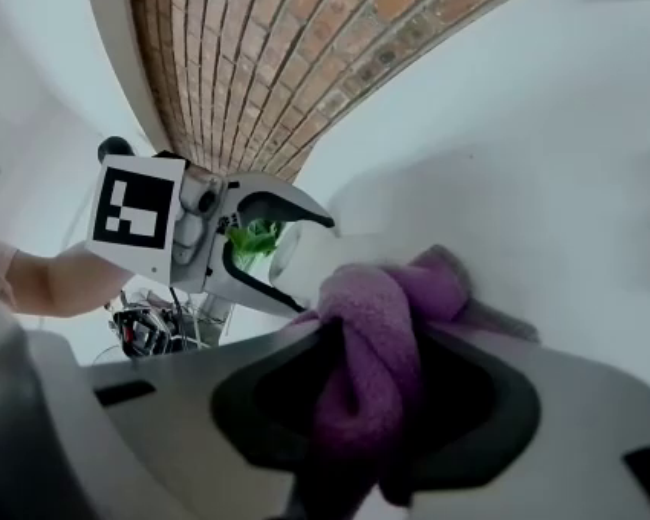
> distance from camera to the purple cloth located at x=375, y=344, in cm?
9.3
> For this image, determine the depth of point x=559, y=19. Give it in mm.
55
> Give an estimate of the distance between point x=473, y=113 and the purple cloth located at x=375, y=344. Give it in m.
0.170
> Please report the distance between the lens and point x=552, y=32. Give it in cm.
6.2
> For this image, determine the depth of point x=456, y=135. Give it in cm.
13.5
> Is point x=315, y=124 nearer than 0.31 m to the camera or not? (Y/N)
N
